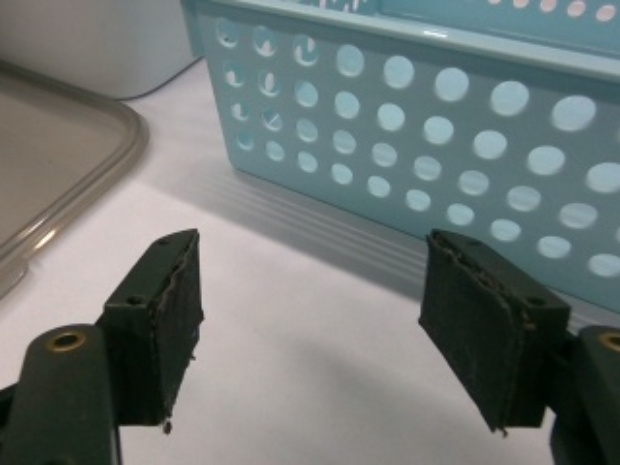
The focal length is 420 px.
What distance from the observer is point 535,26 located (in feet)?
0.882

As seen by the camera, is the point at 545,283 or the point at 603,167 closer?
the point at 603,167

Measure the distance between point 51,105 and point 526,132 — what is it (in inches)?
9.35

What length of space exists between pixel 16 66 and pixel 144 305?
26.8 centimetres

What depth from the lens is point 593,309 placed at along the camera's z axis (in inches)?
5.86

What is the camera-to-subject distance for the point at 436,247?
0.095 metres

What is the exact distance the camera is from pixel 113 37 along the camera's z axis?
0.203 m

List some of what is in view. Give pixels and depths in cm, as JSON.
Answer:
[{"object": "blue basket", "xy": [489, 126], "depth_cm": 12.2}]

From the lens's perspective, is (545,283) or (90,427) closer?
(90,427)

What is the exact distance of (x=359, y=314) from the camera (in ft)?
0.487

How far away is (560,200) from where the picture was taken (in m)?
0.128

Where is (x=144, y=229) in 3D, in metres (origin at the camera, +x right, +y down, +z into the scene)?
(-0.070, -0.001, 0.173)

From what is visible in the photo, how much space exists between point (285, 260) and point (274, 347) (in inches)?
1.44

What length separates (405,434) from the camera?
12.3cm

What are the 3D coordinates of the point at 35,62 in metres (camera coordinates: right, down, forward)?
(-0.162, -0.101, 0.235)

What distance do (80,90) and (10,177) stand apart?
69 mm

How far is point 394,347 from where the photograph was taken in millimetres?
141

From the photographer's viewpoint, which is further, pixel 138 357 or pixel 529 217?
pixel 529 217
